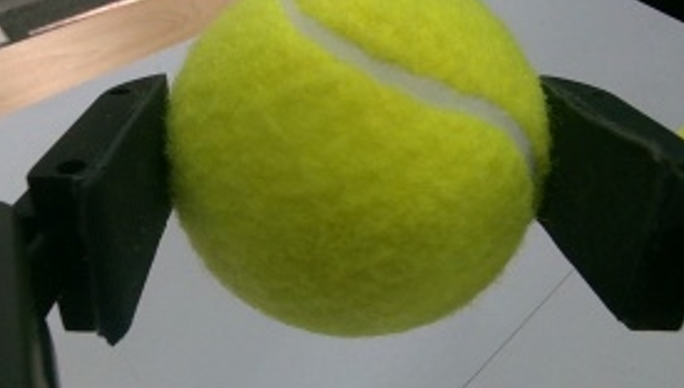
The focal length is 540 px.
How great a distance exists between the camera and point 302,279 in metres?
0.072

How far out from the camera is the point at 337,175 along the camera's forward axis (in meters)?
0.064

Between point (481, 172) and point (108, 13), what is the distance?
46.3 cm

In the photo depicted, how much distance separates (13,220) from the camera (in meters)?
0.071

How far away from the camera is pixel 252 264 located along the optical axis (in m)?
0.074

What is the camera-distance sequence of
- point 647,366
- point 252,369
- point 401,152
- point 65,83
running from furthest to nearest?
point 65,83 > point 647,366 > point 252,369 > point 401,152

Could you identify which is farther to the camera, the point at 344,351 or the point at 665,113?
the point at 665,113

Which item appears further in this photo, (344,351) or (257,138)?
(344,351)

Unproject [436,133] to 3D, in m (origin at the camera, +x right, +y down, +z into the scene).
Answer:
(0.011, -0.007, 0.065)

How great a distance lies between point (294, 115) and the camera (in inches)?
2.55

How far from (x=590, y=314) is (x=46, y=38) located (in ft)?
1.420

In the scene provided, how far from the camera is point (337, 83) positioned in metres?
0.063

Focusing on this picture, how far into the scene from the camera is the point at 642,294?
0.272 ft

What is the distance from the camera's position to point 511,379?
0.265 meters

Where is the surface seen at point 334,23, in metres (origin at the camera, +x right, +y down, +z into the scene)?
(-0.001, -0.021, 0.066)

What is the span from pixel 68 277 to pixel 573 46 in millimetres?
462

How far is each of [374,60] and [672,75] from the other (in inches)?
18.28

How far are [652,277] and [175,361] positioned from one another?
21.6 cm

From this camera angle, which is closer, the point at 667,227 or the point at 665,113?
the point at 667,227

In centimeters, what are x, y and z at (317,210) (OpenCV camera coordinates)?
(-0.3, 0.2, 6.6)

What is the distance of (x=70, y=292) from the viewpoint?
76 mm

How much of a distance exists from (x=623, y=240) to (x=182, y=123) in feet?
0.225

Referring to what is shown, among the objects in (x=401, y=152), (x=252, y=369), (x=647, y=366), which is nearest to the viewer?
(x=401, y=152)
